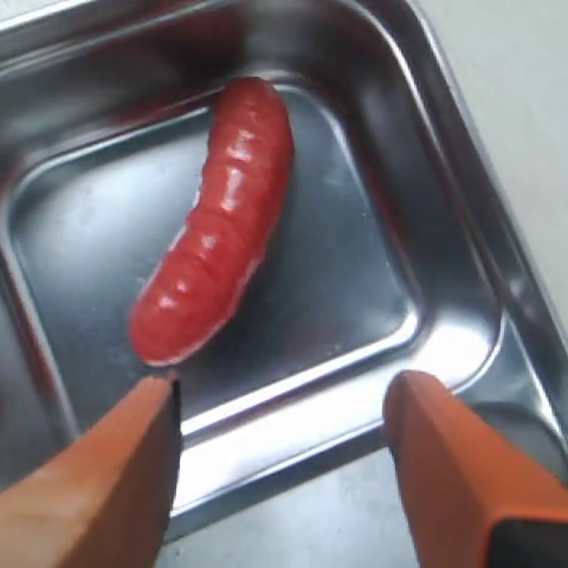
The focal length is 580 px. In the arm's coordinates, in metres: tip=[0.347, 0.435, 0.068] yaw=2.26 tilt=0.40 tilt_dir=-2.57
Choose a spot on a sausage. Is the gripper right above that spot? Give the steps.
Sausage: at (219, 226)
Where the gripper would land: (277, 363)
Gap right in the picture ≈ -0.018 m
Gap up in the picture ≈ 0.043 m
Picture right, in the arm's axes = (cos(yaw), sin(yaw)) = (cos(2.26), sin(2.26)) = (-0.636, 0.772)
Picture up, in the arm's axes = (-sin(yaw), cos(yaw)) = (-0.772, -0.636)
Move = gap right × picture right + gap up × picture up = -0.018 × (-0.636, 0.772) + 0.043 × (-0.772, -0.636) = (-0.022, -0.041) m
Goal = tip + move = (0.347, 0.435) + (-0.022, -0.041) = (0.325, 0.394) m
Distance to move = √((-0.022)² + (-0.041)²) = 0.047 m
Lined up (within 0.02 m)? 0.047 ≥ 0.02, so no
